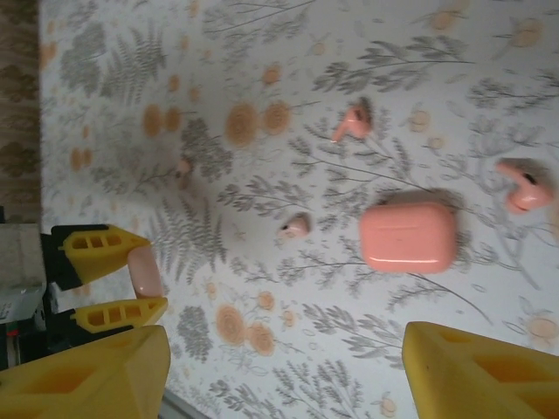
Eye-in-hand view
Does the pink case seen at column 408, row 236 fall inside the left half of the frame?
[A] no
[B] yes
[A] no
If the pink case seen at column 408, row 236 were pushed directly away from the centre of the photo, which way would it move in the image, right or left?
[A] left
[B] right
[B] right
